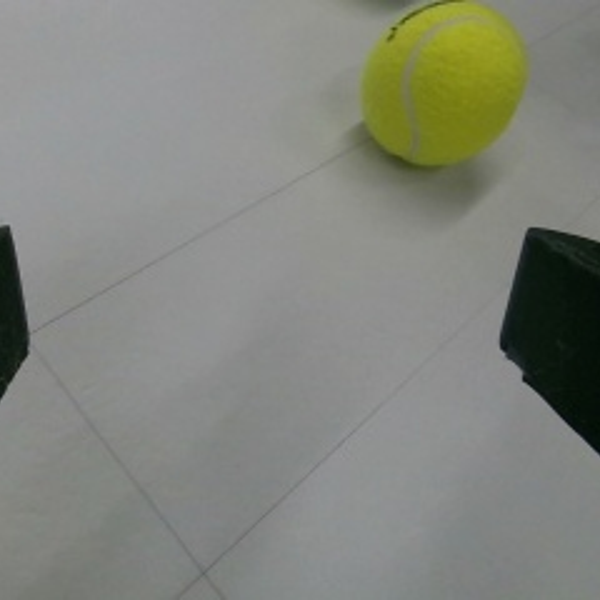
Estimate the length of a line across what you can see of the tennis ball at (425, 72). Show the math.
Real span ≈ 6.0 cm
Opposite edges: (376, 48), (510, 115)
Span in pixels = √((510 − 376)² + (115 − 48)²) = 150 px
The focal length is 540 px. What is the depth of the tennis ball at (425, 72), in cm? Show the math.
Distance from the camera = focal length × real span ÷ span in pixels = 540 × 6.0 ÷ 150 = 21.6 cm
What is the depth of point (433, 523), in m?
0.159
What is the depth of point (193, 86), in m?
0.265
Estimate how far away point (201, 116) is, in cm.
25.2
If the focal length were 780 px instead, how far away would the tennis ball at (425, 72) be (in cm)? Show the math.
Distance from the camera = focal length × real span ÷ span in pixels = 780 × 6.0 ÷ 150 = 31.2 cm
